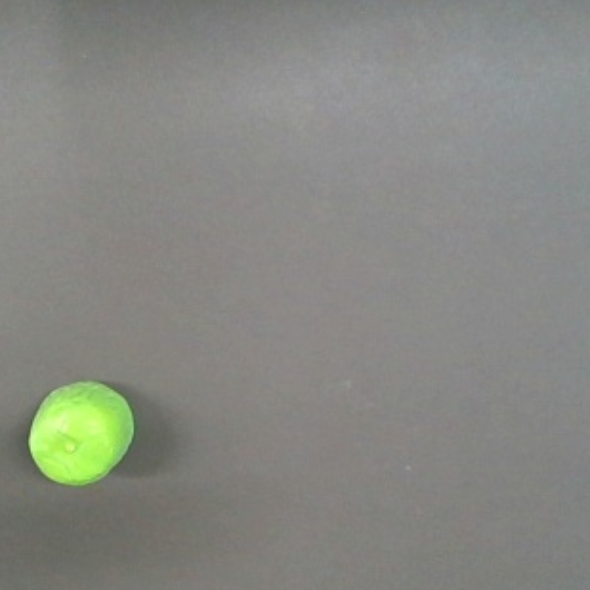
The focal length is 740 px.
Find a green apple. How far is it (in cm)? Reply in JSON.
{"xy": [79, 438], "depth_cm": 52.6}
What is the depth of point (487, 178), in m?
0.54
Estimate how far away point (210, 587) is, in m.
0.62
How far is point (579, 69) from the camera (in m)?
0.52
